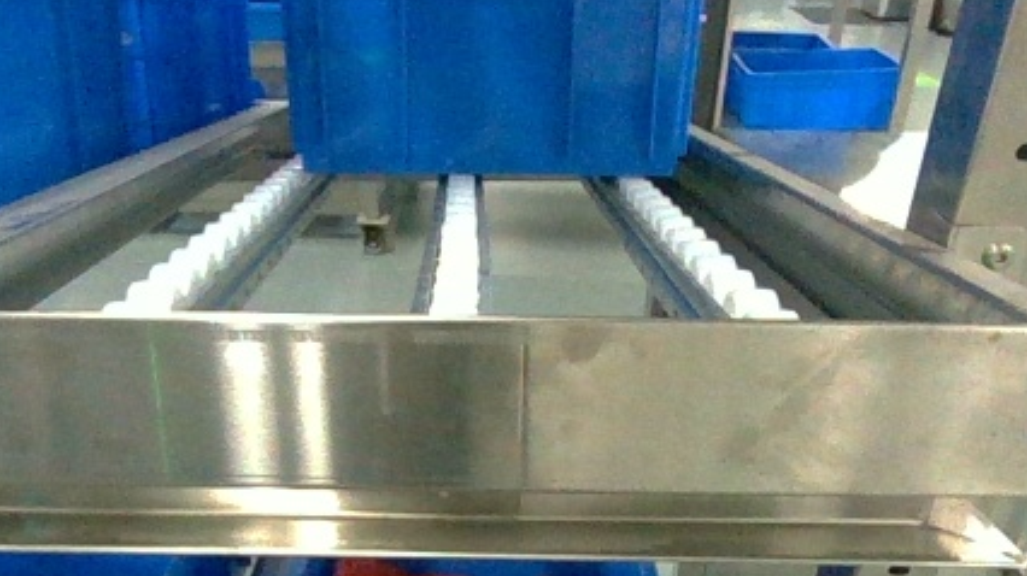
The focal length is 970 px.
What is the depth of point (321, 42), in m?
0.765
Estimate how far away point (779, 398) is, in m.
0.347
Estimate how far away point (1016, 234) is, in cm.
44.9
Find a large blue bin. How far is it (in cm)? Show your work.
Pixel: (497, 63)
Edge pixels: (288, 63), (693, 63)
Span in pixels = 693 - 288 = 405 px
Physical span ≈ 31.9 cm
Distance = focal length × physical span / span in pixels = 970 × 31.9 / 405 = 76.4 cm
